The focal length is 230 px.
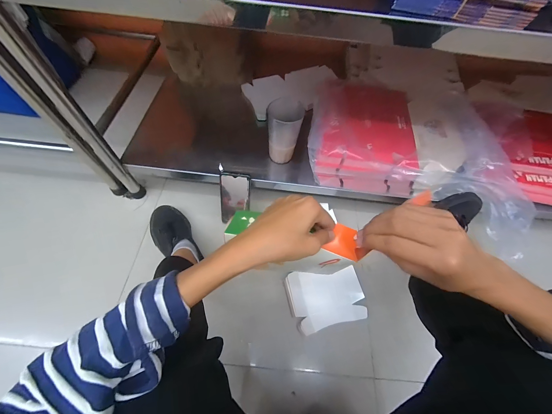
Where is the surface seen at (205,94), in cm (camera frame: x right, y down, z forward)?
(-22.8, -36.4, 75.5)

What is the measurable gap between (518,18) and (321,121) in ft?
1.160

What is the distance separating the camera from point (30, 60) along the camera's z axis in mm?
371

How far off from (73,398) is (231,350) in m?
0.372

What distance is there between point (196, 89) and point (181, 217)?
430mm

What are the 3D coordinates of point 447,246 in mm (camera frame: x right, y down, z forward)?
(134, 31, 183)

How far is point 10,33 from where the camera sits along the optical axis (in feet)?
1.111

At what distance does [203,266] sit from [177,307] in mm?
41

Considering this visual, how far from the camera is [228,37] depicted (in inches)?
25.69

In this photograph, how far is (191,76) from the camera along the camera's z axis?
2.485 feet

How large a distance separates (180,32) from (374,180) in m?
0.697

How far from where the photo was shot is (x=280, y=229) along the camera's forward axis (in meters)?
0.200

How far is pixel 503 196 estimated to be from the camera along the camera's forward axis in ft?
1.684

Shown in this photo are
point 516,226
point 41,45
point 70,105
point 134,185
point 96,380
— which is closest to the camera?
point 96,380

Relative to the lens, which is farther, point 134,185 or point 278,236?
point 134,185

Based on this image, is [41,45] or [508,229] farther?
[41,45]

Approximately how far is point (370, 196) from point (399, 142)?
150 millimetres

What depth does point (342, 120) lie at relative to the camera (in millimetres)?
594

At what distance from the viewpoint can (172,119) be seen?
0.720 metres

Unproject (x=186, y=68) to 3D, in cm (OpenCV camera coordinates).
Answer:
(-28.8, -44.3, 74.8)

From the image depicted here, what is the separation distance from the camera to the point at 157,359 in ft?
0.567

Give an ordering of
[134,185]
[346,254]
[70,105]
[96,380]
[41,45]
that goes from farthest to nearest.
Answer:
[41,45], [134,185], [70,105], [346,254], [96,380]
